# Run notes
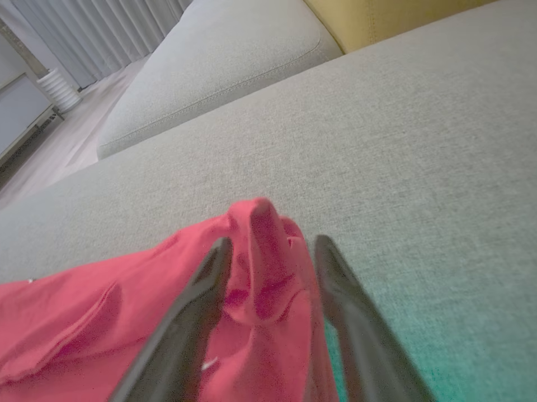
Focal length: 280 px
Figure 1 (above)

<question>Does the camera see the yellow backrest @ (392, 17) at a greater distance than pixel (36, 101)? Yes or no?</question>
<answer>no</answer>
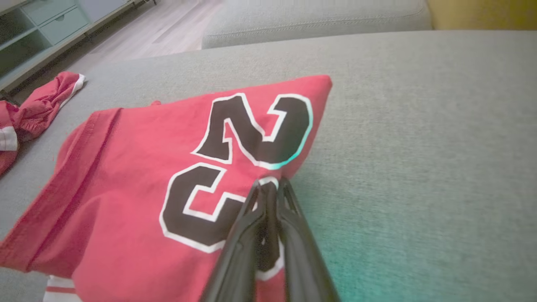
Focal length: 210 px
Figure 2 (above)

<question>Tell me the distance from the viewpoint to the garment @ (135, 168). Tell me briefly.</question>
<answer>It's roughly 5.8 in from the lens.</answer>
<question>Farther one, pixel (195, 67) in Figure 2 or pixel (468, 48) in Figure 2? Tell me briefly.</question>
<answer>It's pixel (195, 67) in Figure 2.</answer>
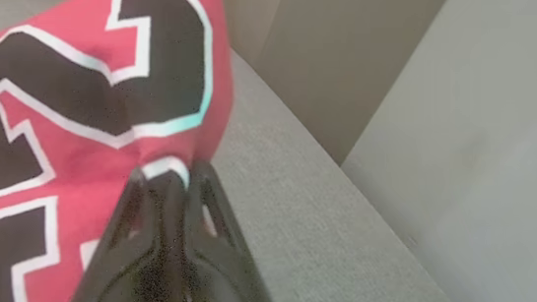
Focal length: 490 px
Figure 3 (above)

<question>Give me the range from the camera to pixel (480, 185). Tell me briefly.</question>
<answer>I'd say 21.2 in.</answer>
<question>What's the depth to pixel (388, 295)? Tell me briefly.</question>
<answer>Estimated at 10.2 in.</answer>
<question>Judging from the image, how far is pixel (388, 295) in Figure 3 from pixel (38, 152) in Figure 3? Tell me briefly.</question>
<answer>8.0 in or so.</answer>
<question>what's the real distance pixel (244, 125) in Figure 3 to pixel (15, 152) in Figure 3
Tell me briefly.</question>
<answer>Looks like 8.9 in.</answer>
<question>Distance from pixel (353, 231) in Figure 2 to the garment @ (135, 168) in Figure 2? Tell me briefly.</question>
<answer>I get 6.1 in.</answer>
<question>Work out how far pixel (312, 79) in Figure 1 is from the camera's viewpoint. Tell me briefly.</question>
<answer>It's roughly 11.8 in from the lens.</answer>
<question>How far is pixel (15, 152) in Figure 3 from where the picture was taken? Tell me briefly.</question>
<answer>Around 4.1 in.</answer>
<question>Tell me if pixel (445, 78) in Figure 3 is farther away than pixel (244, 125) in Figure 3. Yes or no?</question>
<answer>yes</answer>
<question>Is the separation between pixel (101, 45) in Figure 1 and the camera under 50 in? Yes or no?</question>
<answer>no</answer>
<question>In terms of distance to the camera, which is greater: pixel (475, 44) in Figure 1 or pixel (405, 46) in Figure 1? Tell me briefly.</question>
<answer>Pixel (405, 46) in Figure 1, by depth.</answer>
